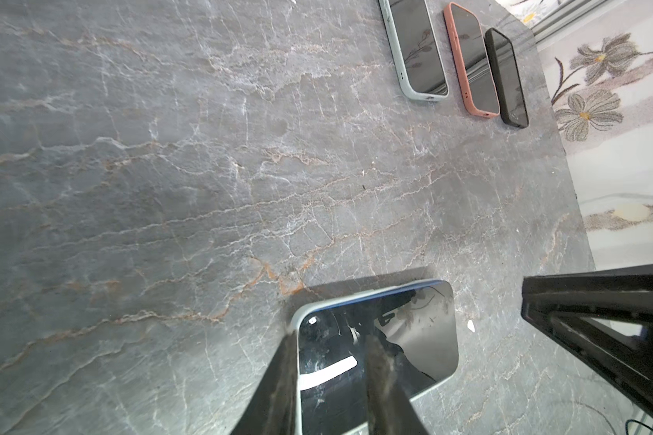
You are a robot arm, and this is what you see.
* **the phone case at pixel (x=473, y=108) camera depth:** 338 mm
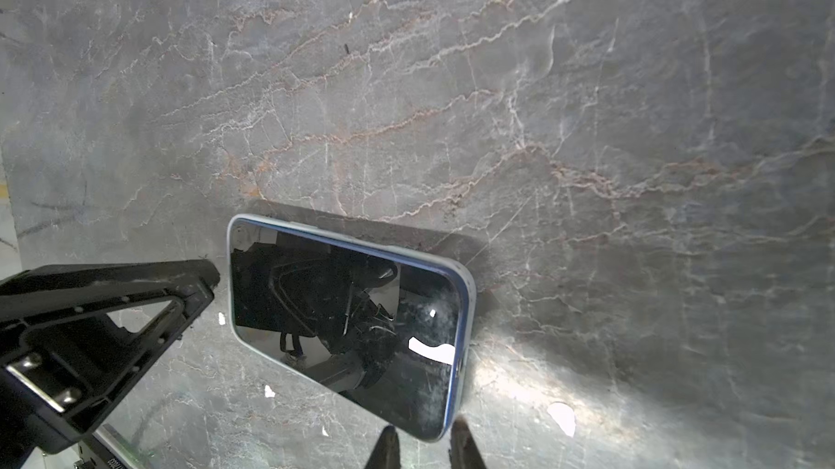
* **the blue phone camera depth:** 146 mm
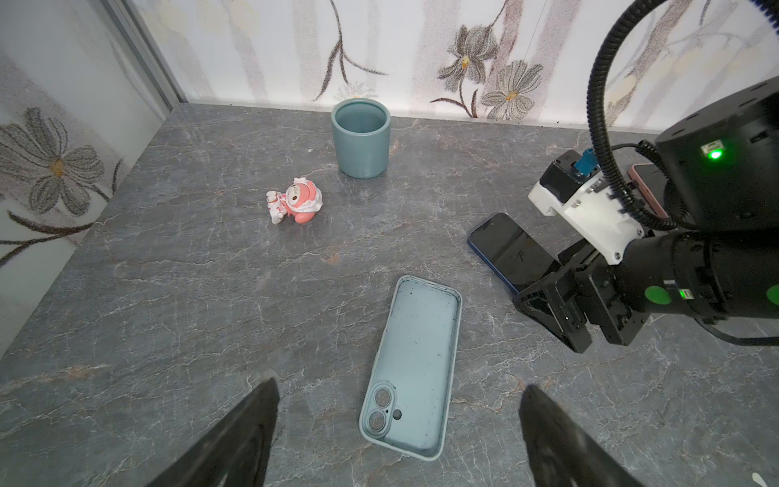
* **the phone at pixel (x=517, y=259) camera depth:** 337 mm
